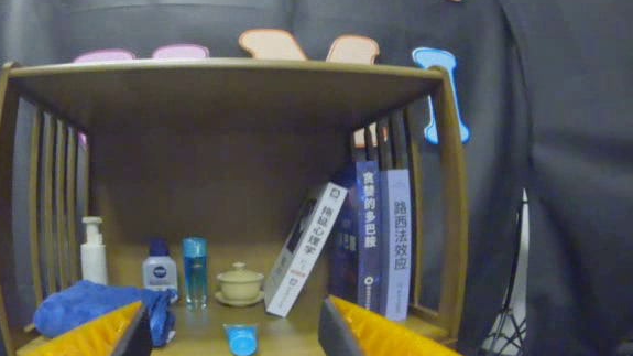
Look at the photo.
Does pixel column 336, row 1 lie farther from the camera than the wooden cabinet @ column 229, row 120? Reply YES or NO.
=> YES
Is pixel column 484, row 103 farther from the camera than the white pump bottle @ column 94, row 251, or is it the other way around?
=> Pixel column 484, row 103
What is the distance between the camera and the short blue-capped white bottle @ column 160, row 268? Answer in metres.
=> 0.570 m
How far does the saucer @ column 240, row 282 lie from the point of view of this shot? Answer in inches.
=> 22.7 in
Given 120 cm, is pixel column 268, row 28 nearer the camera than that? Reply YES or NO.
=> YES
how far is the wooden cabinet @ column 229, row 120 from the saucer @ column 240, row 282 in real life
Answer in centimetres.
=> 32.2 cm
